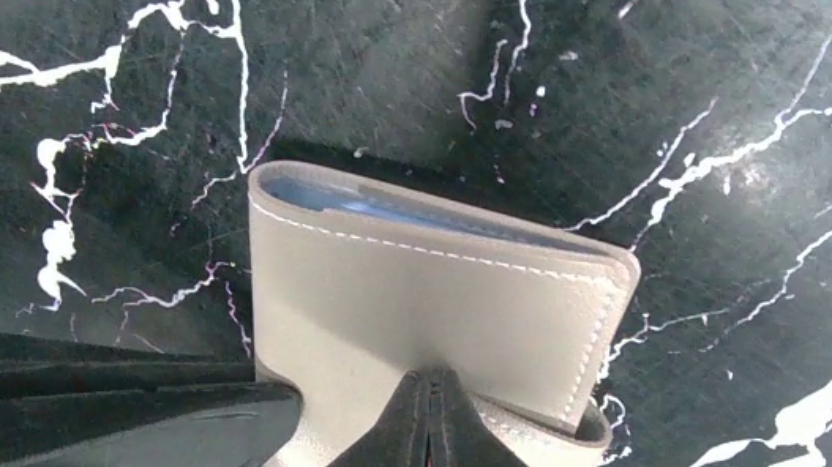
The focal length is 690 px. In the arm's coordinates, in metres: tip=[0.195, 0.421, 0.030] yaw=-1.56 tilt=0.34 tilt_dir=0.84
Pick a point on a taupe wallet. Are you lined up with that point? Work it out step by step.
Taupe wallet: at (406, 280)
Spot straight below the gripper: (445, 339)
Offset right in the image: about -0.006 m
Offset up in the image: about 0.024 m
Image right, in the arm's axes = (cos(yaw), sin(yaw)) = (cos(-1.56), sin(-1.56)) = (0.011, -1.000)
Image up, in the arm's axes = (-sin(yaw), cos(yaw)) = (1.000, 0.011)
Move = offset right * image right + offset up * image up = -0.006 * (0.011, -1.000) + 0.024 * (1.000, 0.011) = (0.024, 0.006) m
Target = tip + move = (0.195, 0.421) + (0.024, 0.006) = (0.219, 0.427) m
Distance to move = sqrt(0.024^2 + 0.006^2) = 0.025 m
Lined up (within 0.02 m)? 0.025 >= 0.02, so no
